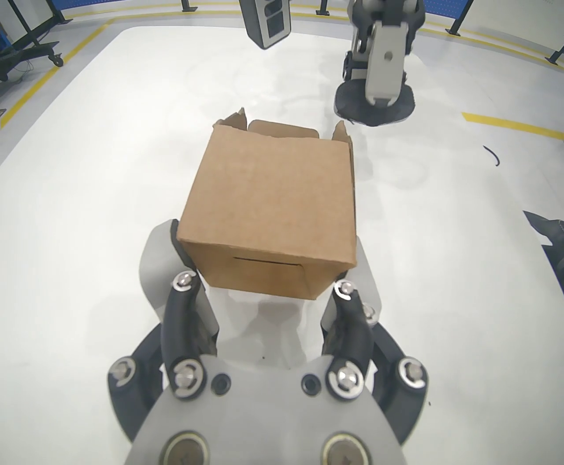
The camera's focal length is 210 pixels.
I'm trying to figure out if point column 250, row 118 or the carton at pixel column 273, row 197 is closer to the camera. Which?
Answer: The nearer one is the carton at pixel column 273, row 197.
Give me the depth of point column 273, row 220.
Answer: 9.4 cm.
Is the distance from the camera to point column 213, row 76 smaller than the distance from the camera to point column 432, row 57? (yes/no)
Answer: Yes
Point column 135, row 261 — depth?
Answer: Close to 16.3 cm.
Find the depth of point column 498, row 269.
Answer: About 18.1 cm.
